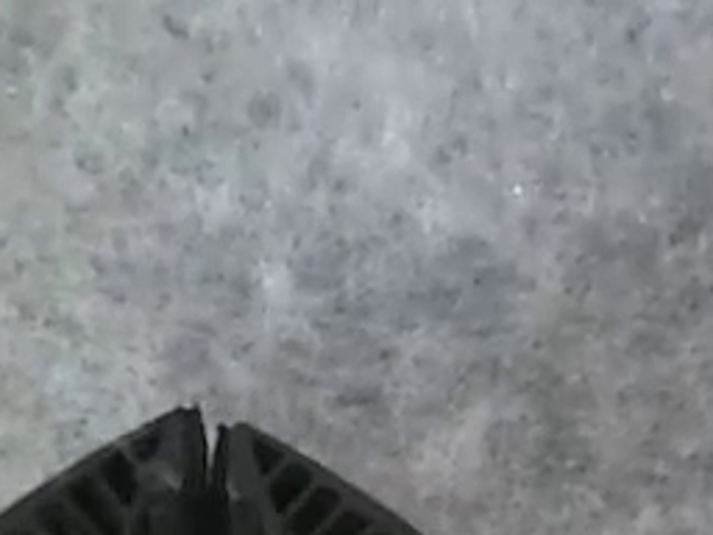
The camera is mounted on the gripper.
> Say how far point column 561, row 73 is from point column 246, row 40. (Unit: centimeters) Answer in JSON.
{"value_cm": 3.5}
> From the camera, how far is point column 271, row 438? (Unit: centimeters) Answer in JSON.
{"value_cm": 12.4}
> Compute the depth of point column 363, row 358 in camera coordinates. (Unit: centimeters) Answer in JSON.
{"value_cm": 13.8}
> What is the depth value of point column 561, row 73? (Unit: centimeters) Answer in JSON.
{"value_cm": 14.0}
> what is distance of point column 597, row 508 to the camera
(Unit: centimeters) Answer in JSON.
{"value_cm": 14.5}
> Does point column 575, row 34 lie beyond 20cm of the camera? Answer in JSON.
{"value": false}
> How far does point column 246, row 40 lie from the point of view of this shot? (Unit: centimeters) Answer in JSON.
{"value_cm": 13.3}
